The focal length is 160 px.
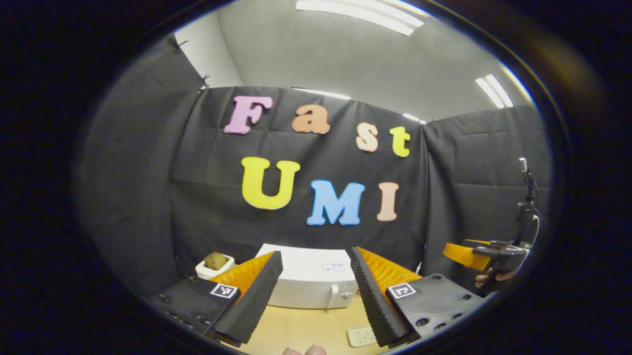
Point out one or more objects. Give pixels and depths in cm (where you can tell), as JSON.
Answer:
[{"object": "wooden table", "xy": [296, 330]}, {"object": "white microwave", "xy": [311, 288], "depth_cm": 45.7}]

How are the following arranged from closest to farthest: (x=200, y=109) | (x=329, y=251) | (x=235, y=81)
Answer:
(x=329, y=251)
(x=200, y=109)
(x=235, y=81)

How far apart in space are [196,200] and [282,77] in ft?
9.32

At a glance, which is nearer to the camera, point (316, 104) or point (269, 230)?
point (269, 230)

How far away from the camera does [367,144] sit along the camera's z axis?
1095 mm

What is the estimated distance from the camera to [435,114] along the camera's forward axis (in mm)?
2405

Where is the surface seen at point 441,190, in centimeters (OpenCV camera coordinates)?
(98.4, 9.0, 94.9)

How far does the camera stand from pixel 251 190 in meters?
0.88

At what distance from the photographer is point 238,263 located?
0.79 meters

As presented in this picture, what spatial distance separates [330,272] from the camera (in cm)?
52.6

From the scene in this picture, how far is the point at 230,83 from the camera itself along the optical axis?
1.97 meters

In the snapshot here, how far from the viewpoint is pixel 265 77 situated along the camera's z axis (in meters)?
2.34

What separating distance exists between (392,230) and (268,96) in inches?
59.21

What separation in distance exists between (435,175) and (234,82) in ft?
11.17

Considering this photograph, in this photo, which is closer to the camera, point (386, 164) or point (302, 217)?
point (302, 217)

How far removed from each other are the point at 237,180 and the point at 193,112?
737mm

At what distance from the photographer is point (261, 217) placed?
2.894ft

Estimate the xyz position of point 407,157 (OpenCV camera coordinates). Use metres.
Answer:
(0.770, -0.217, 1.168)
